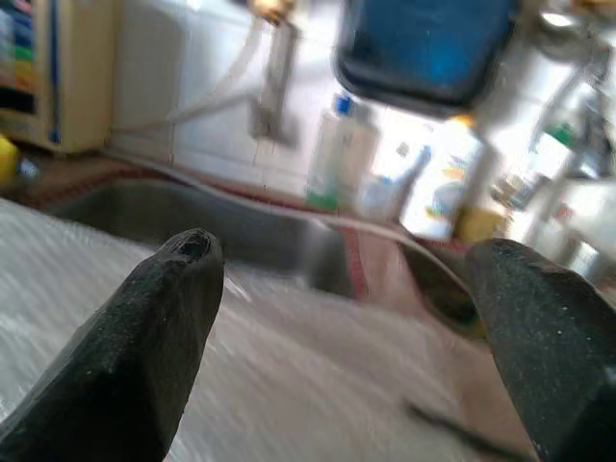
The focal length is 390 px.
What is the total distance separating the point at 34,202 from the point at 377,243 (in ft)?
1.56

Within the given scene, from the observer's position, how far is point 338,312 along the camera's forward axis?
13.70 inches

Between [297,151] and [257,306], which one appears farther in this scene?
[297,151]

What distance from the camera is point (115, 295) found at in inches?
2.68

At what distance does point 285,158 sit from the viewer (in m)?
0.75

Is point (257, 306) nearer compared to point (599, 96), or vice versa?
point (257, 306)

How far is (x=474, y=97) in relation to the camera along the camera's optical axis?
0.62 m

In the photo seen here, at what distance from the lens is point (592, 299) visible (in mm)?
68

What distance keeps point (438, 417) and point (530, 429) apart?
222 mm

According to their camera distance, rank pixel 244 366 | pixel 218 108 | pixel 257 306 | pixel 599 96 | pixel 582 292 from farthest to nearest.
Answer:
pixel 218 108
pixel 599 96
pixel 257 306
pixel 244 366
pixel 582 292

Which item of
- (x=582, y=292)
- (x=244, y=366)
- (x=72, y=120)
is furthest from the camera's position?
(x=72, y=120)

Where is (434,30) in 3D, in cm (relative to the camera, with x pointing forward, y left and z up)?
(59.7, -20.0, 30.2)

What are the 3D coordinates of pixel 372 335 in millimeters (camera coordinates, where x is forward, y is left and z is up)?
(331, -56, -96)

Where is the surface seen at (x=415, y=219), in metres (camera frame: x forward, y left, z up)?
(0.705, -0.199, 0.007)

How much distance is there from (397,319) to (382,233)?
0.31 metres

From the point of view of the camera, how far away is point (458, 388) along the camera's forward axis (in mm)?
313

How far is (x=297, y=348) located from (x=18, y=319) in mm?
187

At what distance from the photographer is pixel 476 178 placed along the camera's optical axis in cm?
73.6

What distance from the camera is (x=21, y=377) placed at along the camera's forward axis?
22.1 cm

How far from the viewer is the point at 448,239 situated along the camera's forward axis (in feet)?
2.37

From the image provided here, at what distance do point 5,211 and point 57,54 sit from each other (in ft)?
1.03

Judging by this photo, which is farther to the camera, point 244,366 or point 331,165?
point 331,165

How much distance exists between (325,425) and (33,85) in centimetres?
62.1
